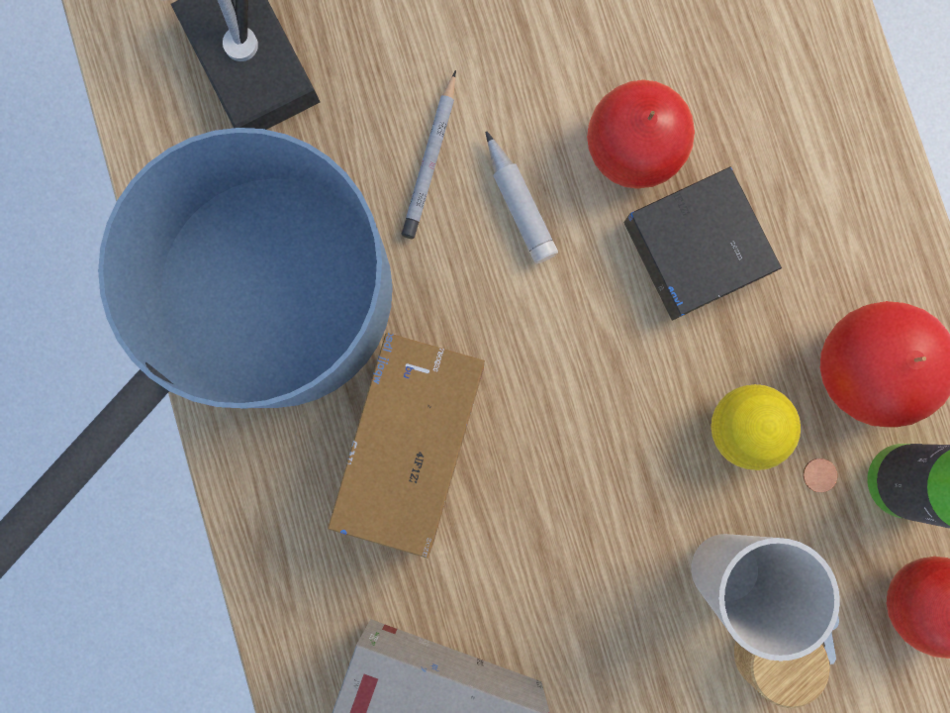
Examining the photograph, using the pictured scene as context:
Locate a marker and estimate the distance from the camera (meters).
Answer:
(521, 204), 0.615 meters

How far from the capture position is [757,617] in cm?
56.7

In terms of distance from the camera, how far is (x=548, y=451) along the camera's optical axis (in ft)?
2.030

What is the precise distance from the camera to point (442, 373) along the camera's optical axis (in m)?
0.550

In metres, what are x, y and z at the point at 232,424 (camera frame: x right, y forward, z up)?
(-0.169, 0.621, -0.047)

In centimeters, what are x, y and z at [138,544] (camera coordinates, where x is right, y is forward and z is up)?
(-55.4, 146.4, -30.8)

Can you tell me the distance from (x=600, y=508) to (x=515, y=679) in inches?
4.99

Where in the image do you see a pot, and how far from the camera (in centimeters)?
(225, 294), 62.4 centimeters

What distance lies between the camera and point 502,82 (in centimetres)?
64.0

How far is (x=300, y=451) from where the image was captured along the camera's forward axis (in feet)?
2.031

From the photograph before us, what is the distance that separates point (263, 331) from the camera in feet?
2.040

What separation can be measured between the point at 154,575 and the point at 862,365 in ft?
4.056

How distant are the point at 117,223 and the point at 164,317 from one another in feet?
0.318

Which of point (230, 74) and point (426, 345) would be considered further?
point (230, 74)

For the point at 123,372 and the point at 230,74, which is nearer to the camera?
the point at 230,74

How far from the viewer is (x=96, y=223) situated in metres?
1.508

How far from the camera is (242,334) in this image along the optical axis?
2.039 feet

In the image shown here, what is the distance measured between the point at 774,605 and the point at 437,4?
18.65 inches

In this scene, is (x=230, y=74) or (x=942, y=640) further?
(x=230, y=74)
